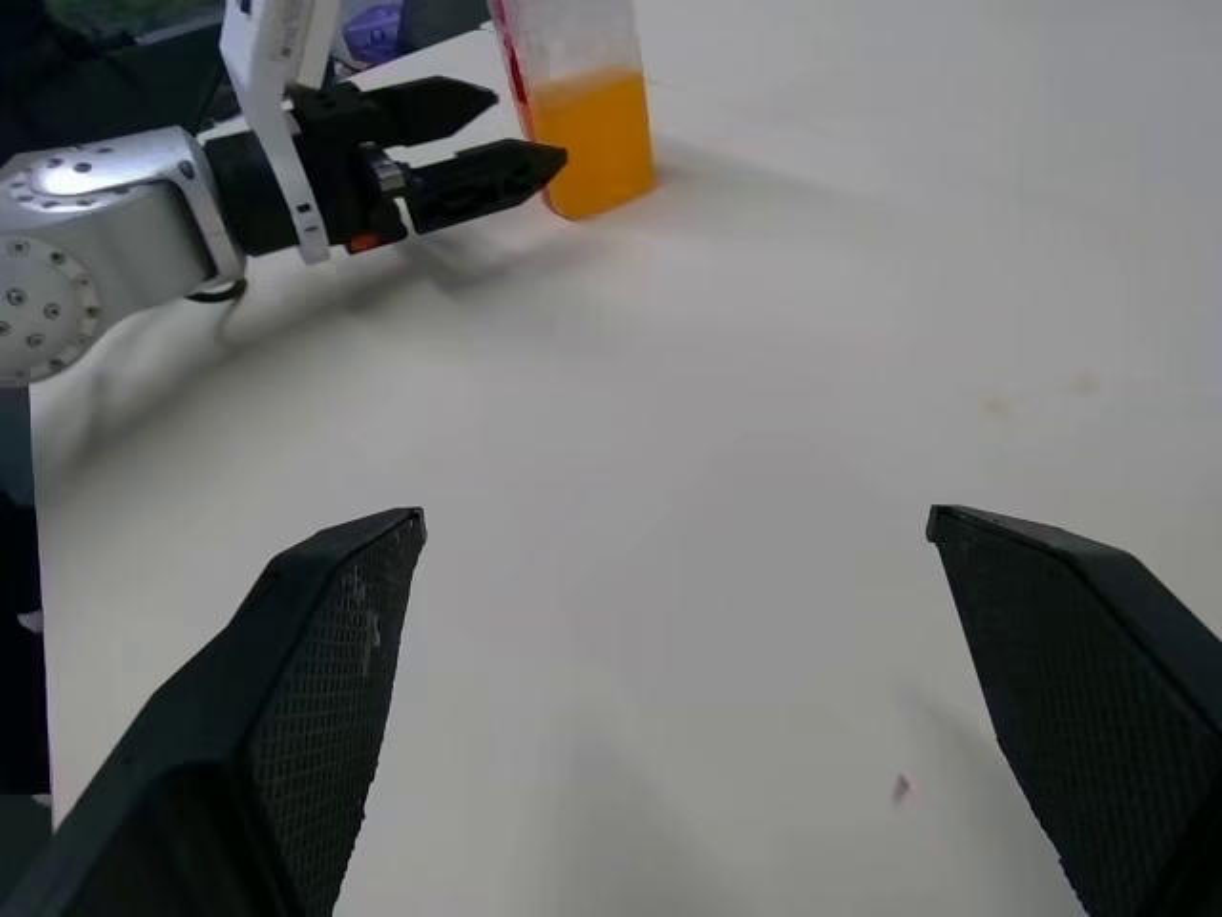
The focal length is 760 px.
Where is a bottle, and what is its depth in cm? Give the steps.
Location: (569, 48)
Edges: (517, 113), (645, 87)
Apparent span = sqrt((645 - 517)^2 + (113 - 87)^2) = 131 px
Actual span ≈ 5.9 cm
Distance from the camera = focal length * actual span / apparent span = 760 * 5.9 / 131 = 34.2 cm
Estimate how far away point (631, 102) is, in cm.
34.1
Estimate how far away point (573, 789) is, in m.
0.167
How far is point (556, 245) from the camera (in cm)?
35.2
